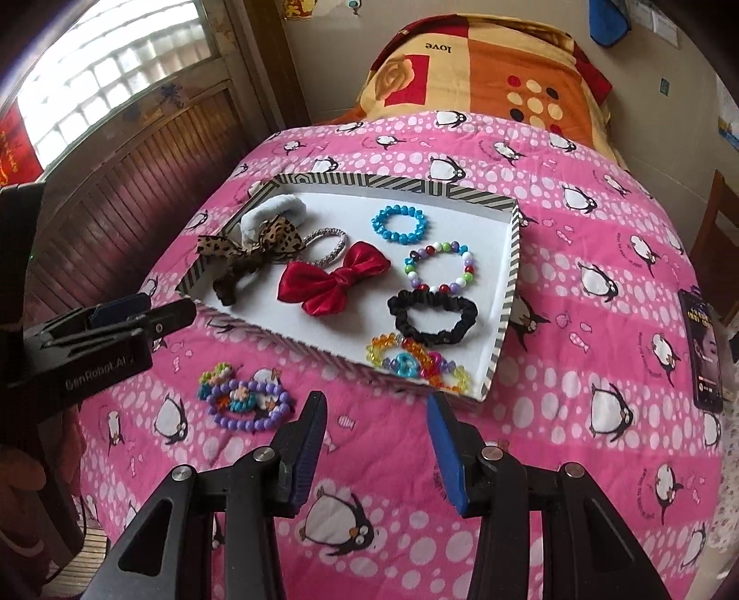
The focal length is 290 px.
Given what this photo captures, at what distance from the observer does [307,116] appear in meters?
0.708

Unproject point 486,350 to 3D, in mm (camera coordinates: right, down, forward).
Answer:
(92, 18, 217)

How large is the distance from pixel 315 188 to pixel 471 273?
254 millimetres

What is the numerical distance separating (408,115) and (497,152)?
0.596 ft

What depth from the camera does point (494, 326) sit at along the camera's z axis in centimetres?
22.3

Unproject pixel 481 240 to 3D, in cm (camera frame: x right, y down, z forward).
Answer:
(11.8, -9.5, 28.2)

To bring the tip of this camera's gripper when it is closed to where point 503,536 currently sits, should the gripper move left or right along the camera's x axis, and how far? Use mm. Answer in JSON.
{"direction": "right", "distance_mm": 28}

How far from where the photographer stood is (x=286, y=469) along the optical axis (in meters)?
0.072

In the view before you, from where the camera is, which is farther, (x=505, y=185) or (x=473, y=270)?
(x=505, y=185)

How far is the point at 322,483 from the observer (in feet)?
0.614

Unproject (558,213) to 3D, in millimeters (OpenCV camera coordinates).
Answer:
(238, -146, 287)

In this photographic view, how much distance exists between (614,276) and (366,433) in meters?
0.316

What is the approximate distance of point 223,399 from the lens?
0.226 metres

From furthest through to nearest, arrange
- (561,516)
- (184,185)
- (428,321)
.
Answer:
(184,185) → (428,321) → (561,516)

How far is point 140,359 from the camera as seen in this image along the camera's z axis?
99mm

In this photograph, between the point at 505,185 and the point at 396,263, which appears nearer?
the point at 396,263

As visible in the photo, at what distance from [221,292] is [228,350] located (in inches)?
2.40

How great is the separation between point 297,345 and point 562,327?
0.234 m

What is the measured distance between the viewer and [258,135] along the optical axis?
0.623 metres

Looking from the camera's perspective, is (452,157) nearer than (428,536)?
No

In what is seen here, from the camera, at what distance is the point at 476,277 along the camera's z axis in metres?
0.259

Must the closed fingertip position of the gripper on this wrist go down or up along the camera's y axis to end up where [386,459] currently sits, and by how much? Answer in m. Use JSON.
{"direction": "down", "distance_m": 0.060}

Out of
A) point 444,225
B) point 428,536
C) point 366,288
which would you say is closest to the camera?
point 428,536

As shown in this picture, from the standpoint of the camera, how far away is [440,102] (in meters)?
0.390

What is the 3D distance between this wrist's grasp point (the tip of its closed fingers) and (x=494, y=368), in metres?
0.092

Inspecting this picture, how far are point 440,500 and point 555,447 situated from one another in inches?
3.81

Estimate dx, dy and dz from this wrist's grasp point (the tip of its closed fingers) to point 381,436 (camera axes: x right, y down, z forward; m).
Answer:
(0.006, 0.045, 0.072)
